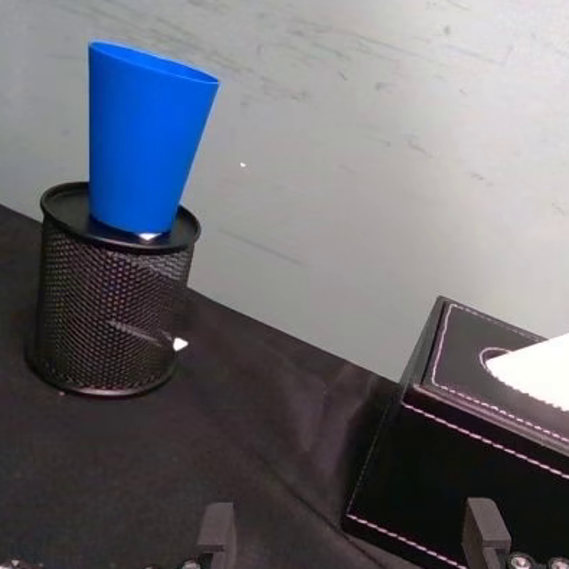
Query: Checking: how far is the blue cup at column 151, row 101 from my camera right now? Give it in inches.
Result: 10.1 in.
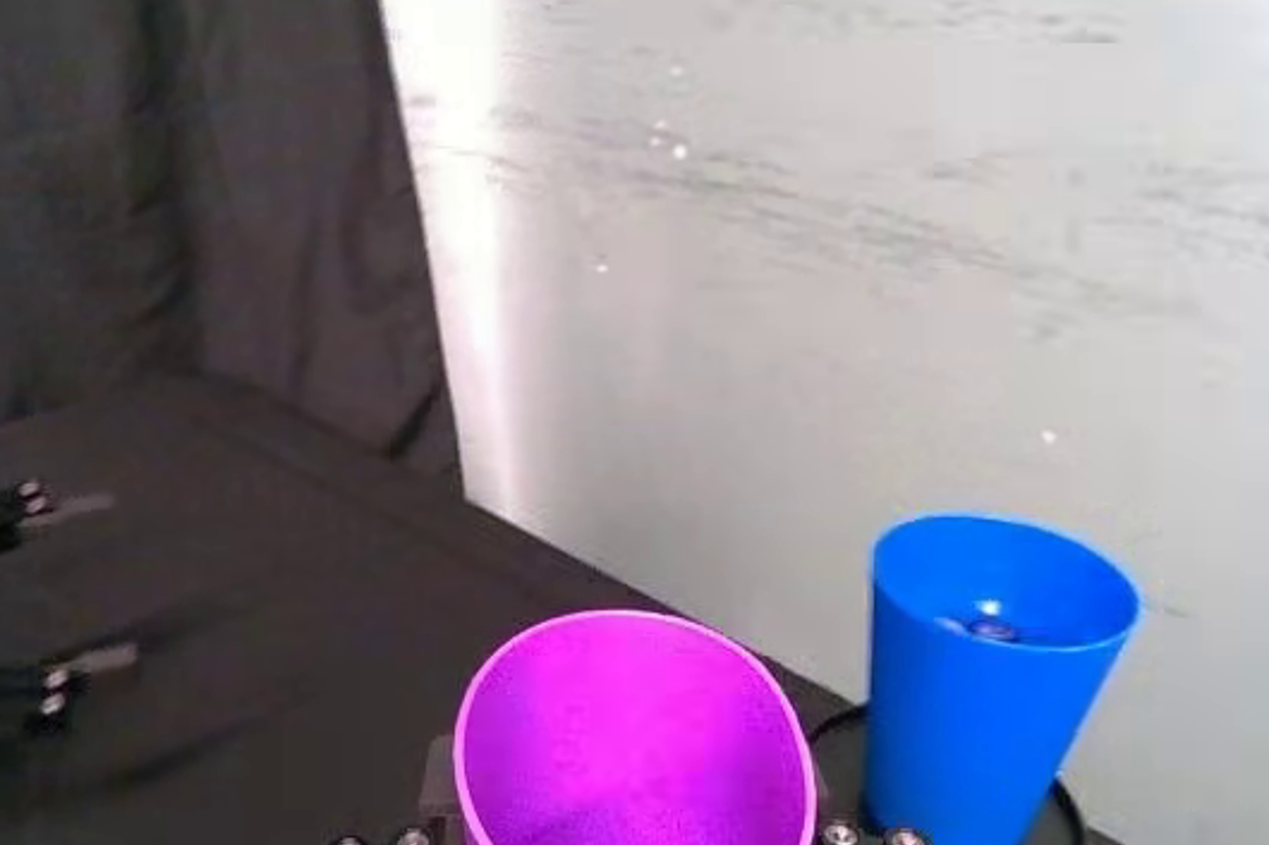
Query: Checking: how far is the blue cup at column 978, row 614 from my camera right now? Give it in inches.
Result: 10.8 in.
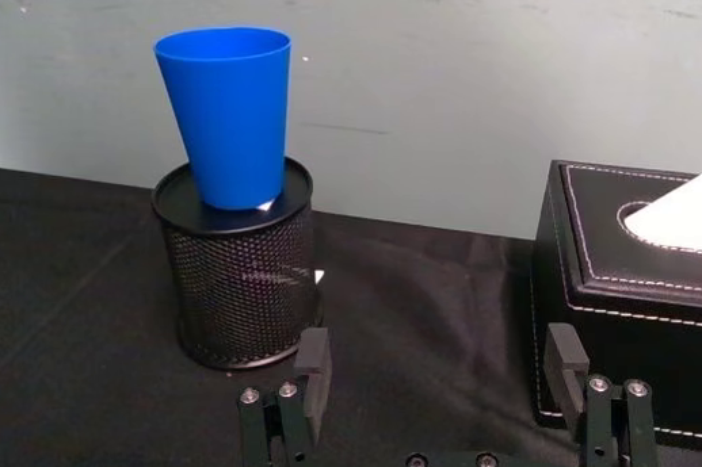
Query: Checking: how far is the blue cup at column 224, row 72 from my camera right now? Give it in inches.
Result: 9.0 in.
